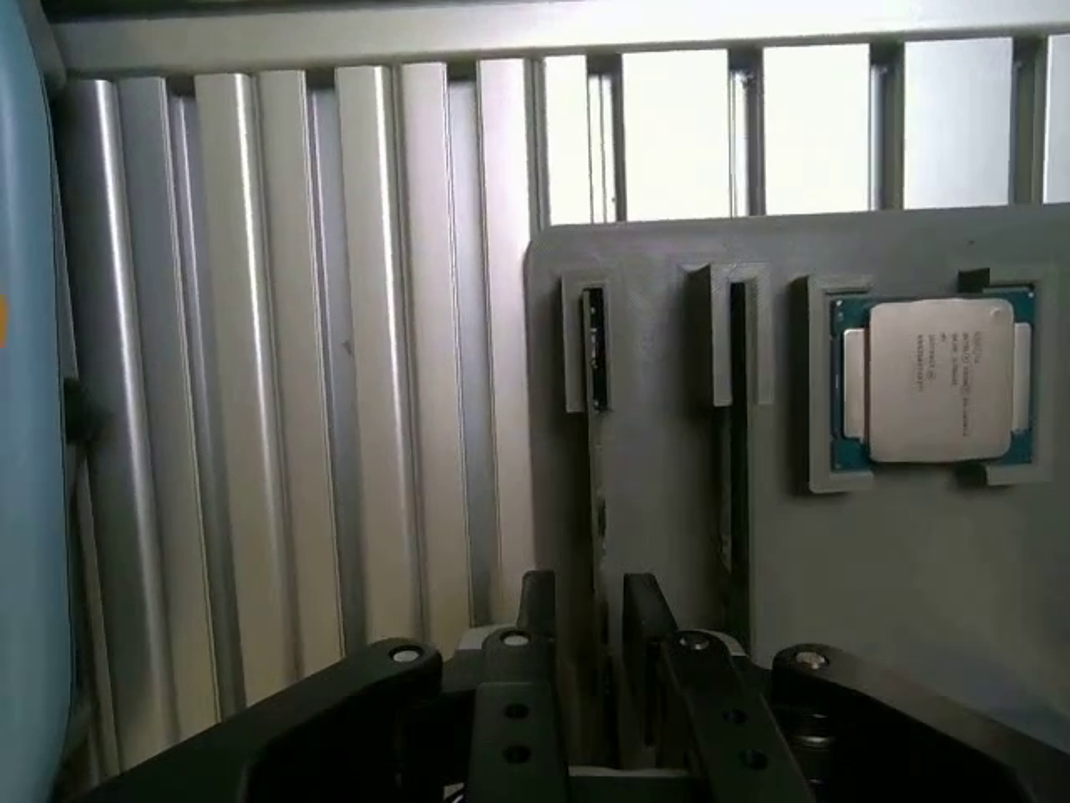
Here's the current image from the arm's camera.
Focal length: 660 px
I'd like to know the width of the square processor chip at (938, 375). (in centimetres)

4

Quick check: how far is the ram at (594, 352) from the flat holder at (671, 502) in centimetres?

5

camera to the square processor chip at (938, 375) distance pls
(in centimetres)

17

